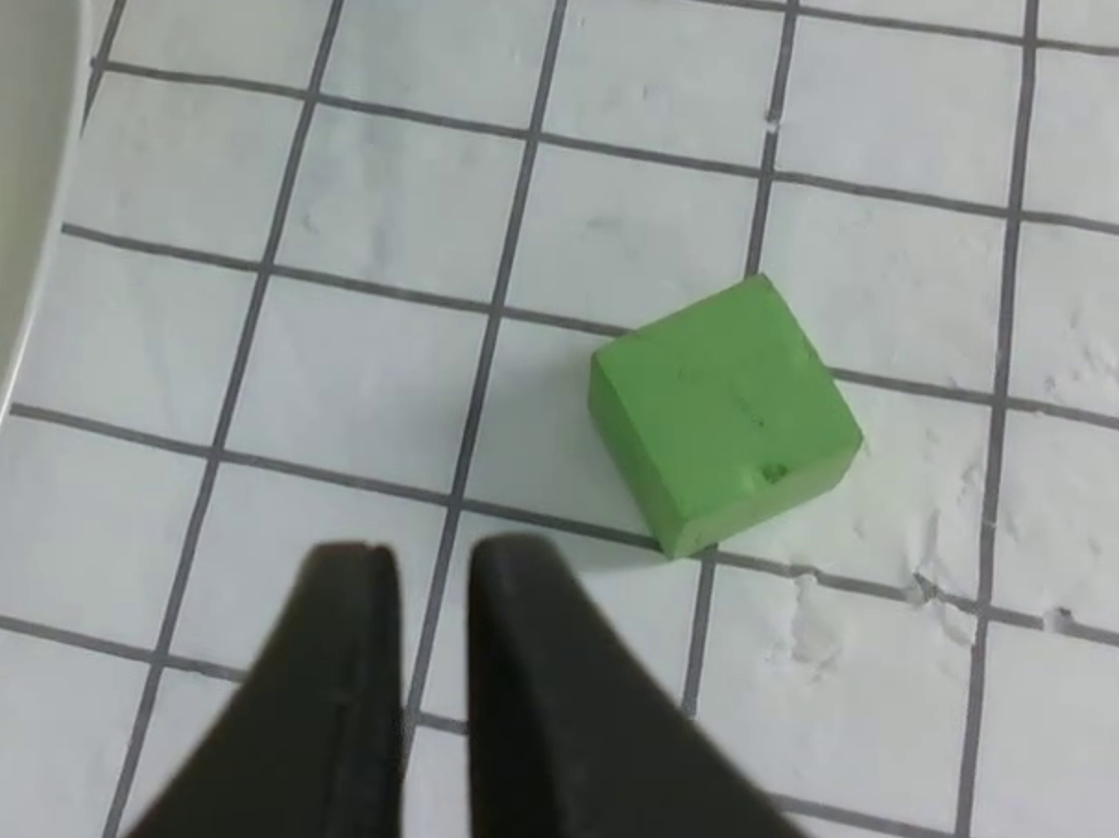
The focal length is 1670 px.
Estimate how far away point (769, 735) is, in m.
0.30
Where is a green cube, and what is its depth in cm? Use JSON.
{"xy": [717, 403], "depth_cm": 28.6}
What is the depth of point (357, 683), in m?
0.09
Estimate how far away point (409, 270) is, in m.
0.34
